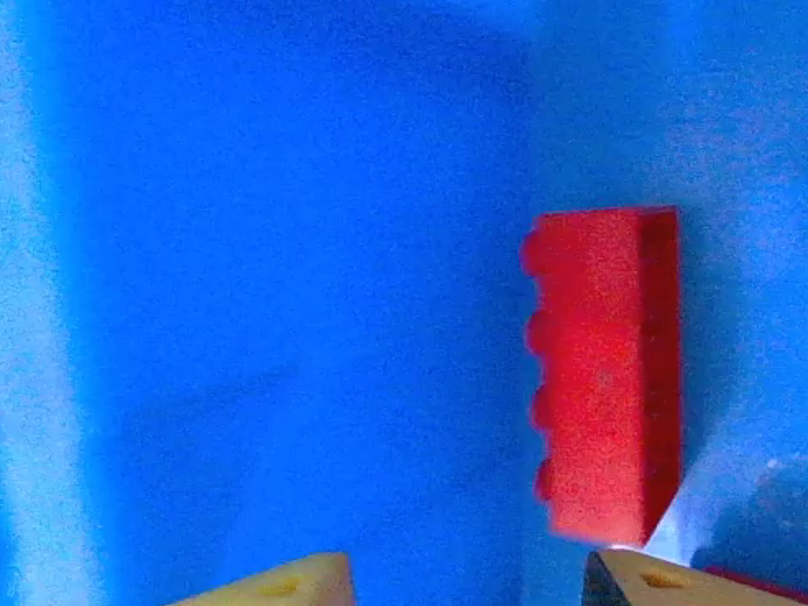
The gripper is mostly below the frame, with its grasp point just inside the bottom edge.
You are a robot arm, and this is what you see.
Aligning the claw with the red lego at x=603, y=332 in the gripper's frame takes 2.5 centimeters right and 2.1 centimeters up.
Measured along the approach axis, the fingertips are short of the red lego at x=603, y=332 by 4.2 centimeters.
